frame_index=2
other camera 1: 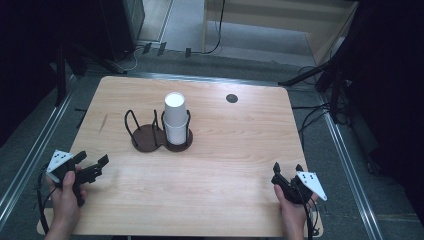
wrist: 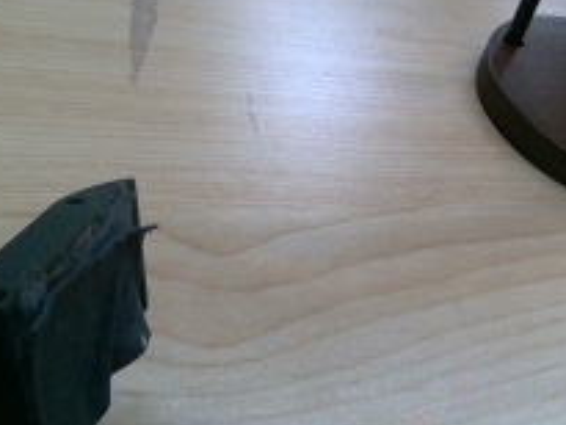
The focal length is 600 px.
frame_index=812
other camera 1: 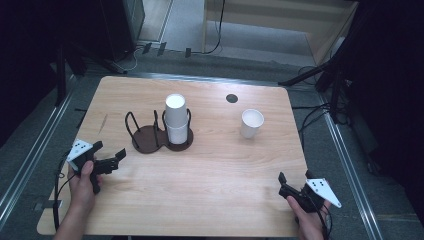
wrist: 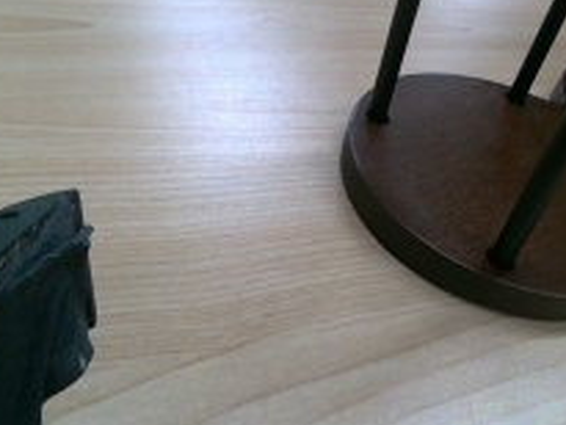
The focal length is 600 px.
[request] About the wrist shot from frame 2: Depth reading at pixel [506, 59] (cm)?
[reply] 21.4 cm.
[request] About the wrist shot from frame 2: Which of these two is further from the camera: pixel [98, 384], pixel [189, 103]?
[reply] Pixel [189, 103].
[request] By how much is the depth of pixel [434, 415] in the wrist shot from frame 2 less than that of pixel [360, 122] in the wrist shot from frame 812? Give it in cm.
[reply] 6.2 cm.
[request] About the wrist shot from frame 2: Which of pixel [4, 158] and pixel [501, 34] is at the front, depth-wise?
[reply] Pixel [4, 158].
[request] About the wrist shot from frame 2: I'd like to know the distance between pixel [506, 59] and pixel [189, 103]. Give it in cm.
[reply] 11.7 cm.
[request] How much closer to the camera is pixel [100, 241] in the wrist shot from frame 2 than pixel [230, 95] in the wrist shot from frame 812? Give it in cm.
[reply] 12.8 cm.
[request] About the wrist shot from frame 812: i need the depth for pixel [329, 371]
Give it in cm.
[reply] 13.8 cm.
